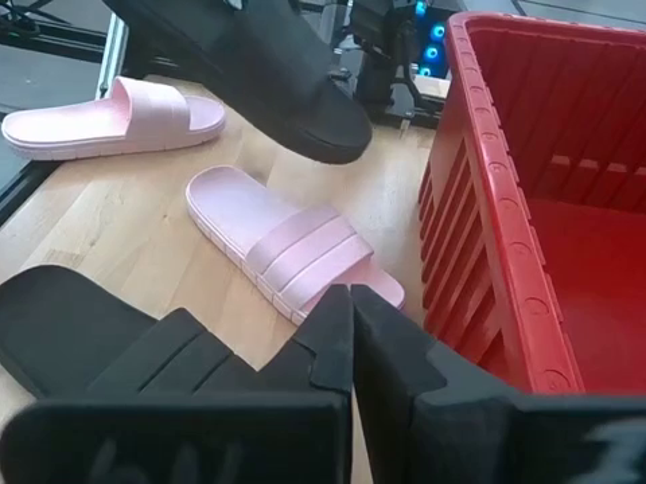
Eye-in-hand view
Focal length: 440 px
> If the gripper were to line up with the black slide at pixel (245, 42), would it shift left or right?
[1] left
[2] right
1
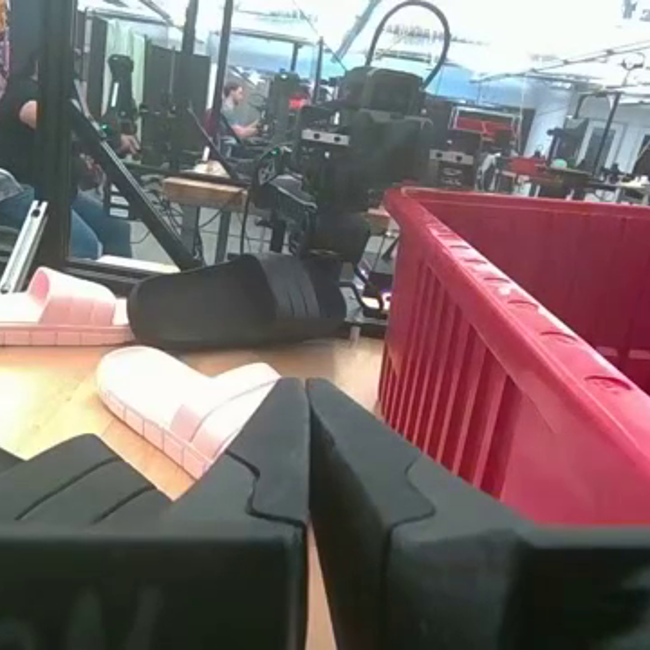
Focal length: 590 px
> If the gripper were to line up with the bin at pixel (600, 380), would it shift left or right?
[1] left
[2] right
2
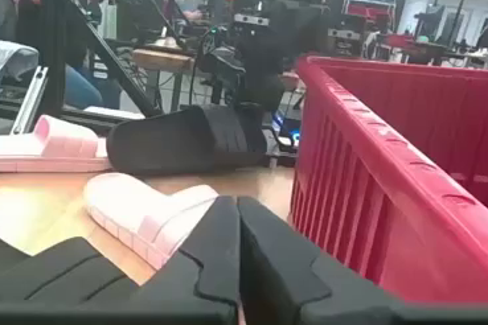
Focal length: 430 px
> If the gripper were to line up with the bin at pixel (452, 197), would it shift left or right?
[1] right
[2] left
1
